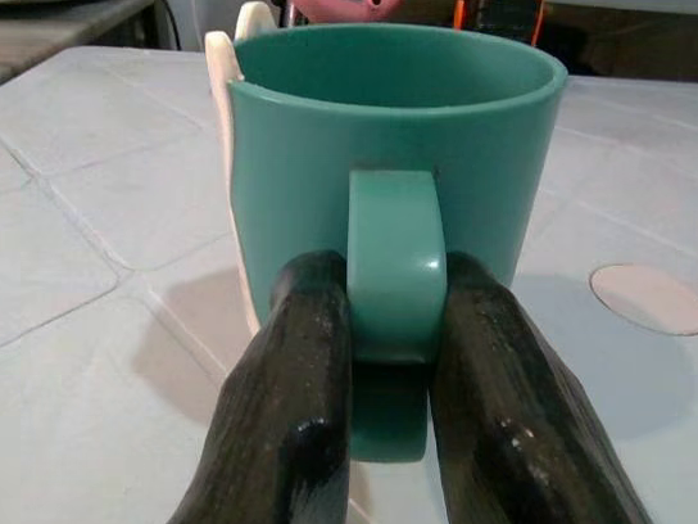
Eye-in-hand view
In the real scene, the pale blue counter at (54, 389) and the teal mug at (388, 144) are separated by 5 inches, point to point.
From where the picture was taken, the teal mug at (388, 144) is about 4 inches away.
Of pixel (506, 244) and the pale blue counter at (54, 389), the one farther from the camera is the pale blue counter at (54, 389).
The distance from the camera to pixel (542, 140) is 4 inches.
